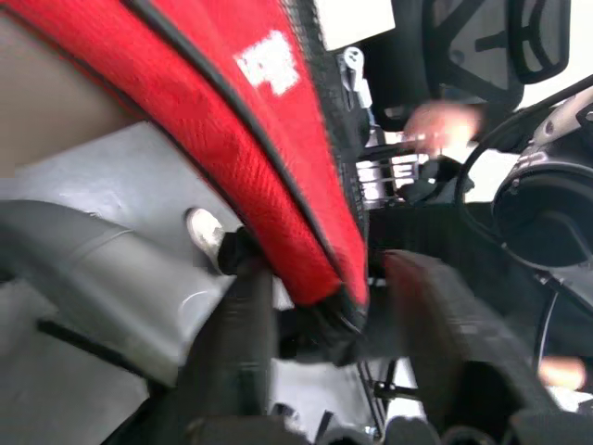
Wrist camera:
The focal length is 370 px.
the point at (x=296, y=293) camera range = 10 centimeters
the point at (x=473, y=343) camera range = 6 centimeters
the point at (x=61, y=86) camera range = 8 centimeters
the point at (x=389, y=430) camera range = 5 centimeters
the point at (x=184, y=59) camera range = 7 centimeters
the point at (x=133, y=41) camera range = 7 centimeters
